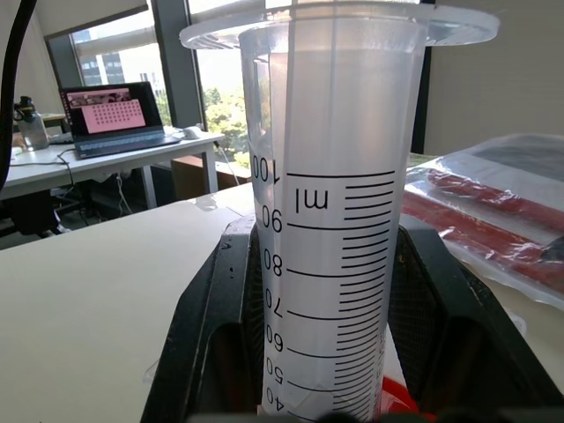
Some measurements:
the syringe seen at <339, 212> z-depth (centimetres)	7
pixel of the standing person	standing person not found
